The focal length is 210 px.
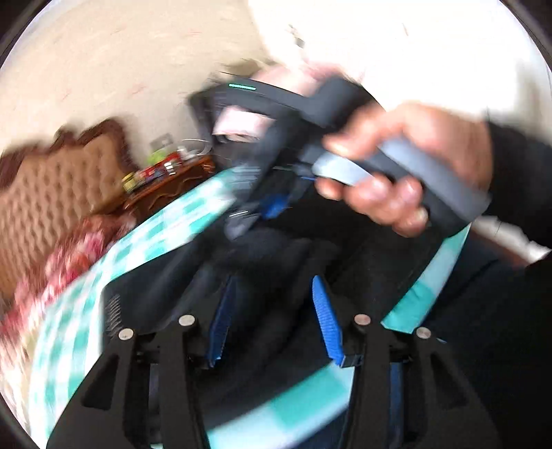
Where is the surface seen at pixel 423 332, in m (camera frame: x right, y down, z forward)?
(0.059, 0.041, 0.062)

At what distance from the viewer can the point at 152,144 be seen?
1.278 meters

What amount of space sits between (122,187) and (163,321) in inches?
55.85

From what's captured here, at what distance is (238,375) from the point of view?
0.471 feet

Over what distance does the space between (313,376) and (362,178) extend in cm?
15.0

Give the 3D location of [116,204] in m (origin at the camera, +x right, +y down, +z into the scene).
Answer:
(-1.117, -0.169, 1.190)

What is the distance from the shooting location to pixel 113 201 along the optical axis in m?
1.175

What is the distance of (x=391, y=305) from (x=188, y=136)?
5.371 feet

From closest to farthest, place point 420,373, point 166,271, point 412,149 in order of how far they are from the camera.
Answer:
point 420,373, point 412,149, point 166,271

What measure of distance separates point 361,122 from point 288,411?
0.207 metres

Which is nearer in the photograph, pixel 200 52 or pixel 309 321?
pixel 309 321

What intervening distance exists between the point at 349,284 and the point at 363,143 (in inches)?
4.99

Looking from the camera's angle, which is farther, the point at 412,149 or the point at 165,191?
the point at 165,191

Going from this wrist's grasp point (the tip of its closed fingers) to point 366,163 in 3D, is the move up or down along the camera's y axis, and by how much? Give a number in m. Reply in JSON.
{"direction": "up", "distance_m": 0.078}

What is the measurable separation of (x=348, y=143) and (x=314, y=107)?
0.107 feet

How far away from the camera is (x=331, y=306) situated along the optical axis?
89 mm

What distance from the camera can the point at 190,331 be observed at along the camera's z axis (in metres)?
0.069

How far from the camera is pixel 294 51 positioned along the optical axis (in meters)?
1.183

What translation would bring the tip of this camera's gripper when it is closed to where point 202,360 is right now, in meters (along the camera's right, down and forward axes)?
(-0.025, 0.011, -0.070)

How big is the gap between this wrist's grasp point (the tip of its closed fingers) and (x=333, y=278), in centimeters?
9.0

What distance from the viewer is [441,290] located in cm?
14.6

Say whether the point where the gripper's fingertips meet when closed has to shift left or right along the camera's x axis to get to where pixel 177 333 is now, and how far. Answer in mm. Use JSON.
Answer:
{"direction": "left", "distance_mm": 36}

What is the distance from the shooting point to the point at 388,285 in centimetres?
17.0

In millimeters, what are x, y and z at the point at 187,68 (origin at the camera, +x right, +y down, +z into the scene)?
(-667, -1205, 1170)

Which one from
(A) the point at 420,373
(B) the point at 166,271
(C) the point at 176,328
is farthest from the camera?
(B) the point at 166,271

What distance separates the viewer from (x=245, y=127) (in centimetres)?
86.0

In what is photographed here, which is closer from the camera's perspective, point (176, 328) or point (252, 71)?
point (176, 328)
